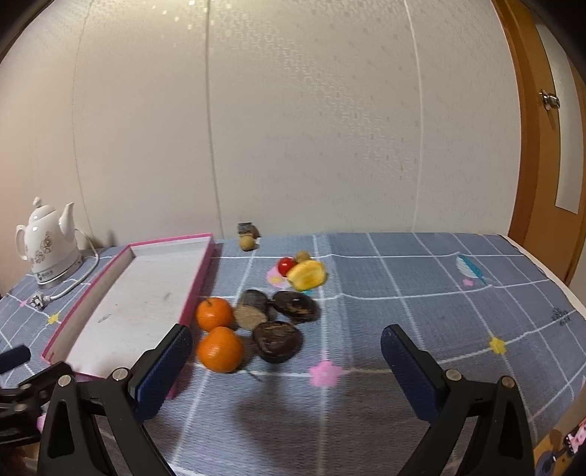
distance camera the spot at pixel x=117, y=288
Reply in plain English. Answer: 29.1 cm or so.
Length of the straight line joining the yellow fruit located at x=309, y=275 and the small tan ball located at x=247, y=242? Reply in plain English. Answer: roughly 14.5 cm
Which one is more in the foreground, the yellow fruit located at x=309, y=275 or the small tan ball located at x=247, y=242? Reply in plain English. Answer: That would be the yellow fruit.
